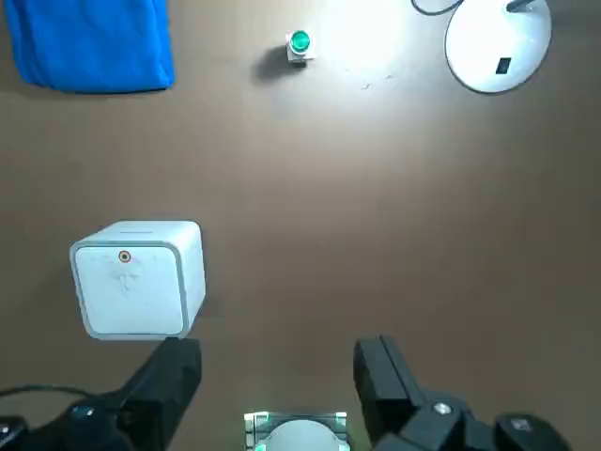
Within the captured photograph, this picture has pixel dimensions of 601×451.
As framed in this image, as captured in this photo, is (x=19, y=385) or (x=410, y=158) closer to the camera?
(x=410, y=158)

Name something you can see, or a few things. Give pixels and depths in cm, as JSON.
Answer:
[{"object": "white rounded square box", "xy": [136, 278], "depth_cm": 48.6}, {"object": "folded blue cloth", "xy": [91, 41], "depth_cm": 47.7}, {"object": "green button", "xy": [299, 43], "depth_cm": 43.3}]

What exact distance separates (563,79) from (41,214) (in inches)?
32.38

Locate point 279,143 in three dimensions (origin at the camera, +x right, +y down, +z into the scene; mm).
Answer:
(-36, -130, 547)

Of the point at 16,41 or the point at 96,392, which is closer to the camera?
the point at 16,41

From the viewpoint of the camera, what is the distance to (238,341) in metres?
0.652

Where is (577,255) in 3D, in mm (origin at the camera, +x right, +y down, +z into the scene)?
(455, 43, 599)

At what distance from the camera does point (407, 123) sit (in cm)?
53.7

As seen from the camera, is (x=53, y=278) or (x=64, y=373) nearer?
(x=53, y=278)

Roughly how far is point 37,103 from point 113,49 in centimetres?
15.8

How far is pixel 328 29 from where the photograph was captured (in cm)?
50.0

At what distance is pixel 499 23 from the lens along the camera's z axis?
1.582 feet

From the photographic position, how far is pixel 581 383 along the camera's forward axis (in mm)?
678

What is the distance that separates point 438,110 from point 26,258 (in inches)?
27.72

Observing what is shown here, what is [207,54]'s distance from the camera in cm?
51.1

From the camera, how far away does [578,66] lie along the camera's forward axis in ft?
1.679

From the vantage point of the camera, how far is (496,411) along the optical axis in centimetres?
69.8

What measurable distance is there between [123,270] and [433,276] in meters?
0.478
